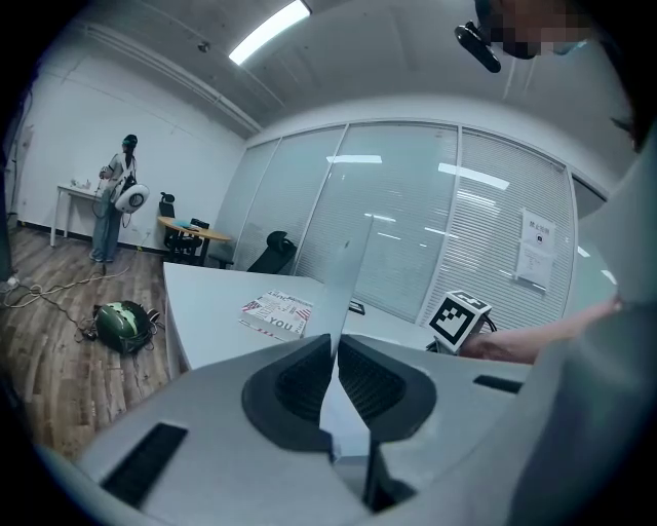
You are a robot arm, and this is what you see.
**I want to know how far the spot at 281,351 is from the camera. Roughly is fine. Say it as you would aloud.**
Seven centimetres.

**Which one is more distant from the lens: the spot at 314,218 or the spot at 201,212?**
The spot at 201,212.

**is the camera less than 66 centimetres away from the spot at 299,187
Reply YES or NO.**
NO.

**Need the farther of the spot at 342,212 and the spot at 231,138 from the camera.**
The spot at 231,138.

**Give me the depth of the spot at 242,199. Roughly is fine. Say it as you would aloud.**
Two hundred one centimetres.

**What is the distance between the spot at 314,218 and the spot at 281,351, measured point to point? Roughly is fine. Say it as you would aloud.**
One hundred thirty-seven centimetres.

